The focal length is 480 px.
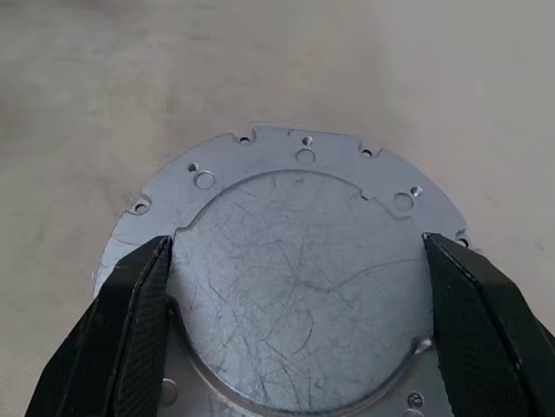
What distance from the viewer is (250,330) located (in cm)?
9.5

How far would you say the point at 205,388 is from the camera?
0.301 feet

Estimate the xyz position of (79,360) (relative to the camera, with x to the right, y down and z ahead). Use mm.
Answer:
(-28, 22, 67)

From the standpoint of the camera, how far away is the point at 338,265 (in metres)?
0.10

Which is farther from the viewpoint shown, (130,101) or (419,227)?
(130,101)

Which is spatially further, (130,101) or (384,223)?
(130,101)

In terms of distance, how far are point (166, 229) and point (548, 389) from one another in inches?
2.96

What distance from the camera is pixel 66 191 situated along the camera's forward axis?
0.17 m

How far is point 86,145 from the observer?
0.19m

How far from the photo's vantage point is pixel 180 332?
0.10 m

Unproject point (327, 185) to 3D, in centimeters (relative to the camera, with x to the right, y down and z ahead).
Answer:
(1.2, -0.6, 11.3)

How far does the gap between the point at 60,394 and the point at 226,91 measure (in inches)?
6.42

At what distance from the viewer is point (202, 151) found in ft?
0.39

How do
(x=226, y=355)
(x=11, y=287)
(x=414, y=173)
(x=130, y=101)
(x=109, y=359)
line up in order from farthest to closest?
(x=130, y=101)
(x=11, y=287)
(x=414, y=173)
(x=226, y=355)
(x=109, y=359)

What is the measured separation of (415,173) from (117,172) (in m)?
0.11

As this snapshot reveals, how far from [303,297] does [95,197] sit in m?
0.11

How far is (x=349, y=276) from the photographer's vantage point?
0.335 feet

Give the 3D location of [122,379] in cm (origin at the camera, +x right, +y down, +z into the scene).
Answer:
(-2.2, 2.4, 6.7)

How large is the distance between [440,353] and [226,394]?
4.2 centimetres

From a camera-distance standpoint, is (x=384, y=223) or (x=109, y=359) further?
(x=384, y=223)

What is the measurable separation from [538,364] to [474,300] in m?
0.01

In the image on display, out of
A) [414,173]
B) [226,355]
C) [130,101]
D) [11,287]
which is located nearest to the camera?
[226,355]

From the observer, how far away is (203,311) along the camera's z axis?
0.316 feet
